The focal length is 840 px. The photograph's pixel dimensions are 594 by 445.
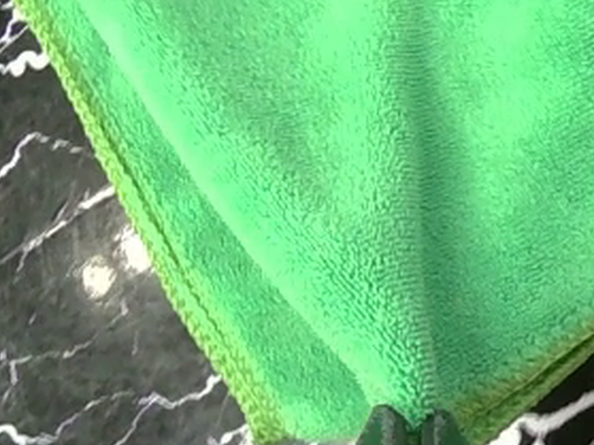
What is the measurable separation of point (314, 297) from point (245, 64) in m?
0.056

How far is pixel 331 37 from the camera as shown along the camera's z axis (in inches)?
7.51

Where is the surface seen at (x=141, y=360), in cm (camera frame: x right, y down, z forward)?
(-4.1, 3.7, 22.9)

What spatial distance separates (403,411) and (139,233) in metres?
0.099

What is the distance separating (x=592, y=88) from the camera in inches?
6.97

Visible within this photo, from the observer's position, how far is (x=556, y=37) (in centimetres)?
18.3

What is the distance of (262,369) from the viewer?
0.655 feet

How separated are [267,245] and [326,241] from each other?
1.3cm

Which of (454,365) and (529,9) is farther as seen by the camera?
(529,9)

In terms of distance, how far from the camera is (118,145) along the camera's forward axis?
0.220 metres

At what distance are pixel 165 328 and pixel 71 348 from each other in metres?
0.029

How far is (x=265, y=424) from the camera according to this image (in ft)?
0.657

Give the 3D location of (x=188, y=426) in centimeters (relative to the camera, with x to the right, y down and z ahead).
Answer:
(-2.8, 5.4, 22.3)

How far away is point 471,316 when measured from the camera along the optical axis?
0.536 ft

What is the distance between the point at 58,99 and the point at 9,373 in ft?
0.253

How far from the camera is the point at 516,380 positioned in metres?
0.158

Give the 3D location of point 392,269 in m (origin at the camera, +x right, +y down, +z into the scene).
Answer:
(0.019, 0.009, 0.161)

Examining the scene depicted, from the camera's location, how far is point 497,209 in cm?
17.3

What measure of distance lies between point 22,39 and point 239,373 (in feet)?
0.376

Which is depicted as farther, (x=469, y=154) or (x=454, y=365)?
(x=469, y=154)
